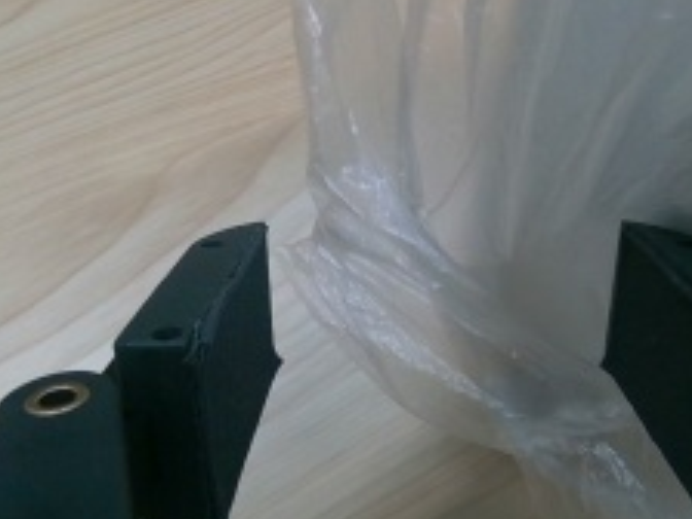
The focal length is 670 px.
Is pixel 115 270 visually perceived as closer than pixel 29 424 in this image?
No

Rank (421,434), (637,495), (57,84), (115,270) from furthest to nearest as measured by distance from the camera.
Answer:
(57,84), (115,270), (421,434), (637,495)

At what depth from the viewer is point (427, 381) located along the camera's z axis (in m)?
0.159

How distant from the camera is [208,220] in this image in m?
0.191

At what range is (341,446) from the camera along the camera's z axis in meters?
0.155

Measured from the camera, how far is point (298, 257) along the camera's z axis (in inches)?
7.09

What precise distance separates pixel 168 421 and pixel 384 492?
0.278ft

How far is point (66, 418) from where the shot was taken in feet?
0.226

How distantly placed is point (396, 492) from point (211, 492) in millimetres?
79

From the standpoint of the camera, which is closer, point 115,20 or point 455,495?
point 455,495

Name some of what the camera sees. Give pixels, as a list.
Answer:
- clear plastic liner (464, 359)

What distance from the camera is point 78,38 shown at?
23.3cm

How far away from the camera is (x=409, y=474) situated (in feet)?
0.495

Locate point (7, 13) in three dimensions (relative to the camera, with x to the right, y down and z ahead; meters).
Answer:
(-0.116, -0.085, 0.240)

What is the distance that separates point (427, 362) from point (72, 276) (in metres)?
0.095

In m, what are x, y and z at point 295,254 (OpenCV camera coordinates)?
(-0.013, -0.001, 0.180)

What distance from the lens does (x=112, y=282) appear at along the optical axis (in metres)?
0.179
